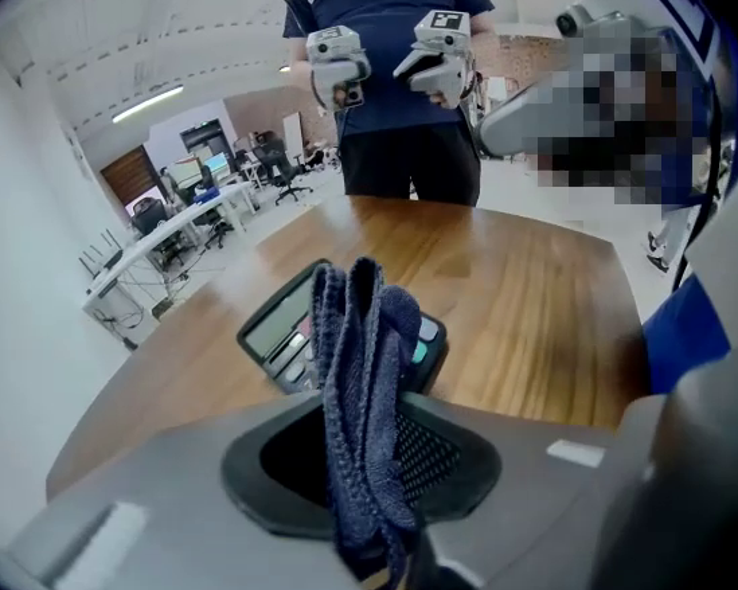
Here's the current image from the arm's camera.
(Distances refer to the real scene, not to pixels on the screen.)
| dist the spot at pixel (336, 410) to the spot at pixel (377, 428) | 0.02 m |
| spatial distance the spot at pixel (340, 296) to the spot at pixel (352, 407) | 0.05 m |
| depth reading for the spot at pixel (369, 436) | 0.08 m |
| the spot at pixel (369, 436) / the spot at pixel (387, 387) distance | 0.02 m |
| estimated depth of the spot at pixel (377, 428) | 0.08 m |
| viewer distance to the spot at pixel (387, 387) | 0.09 m |
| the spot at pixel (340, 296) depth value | 0.10 m |
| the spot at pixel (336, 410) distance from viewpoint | 0.08 m |
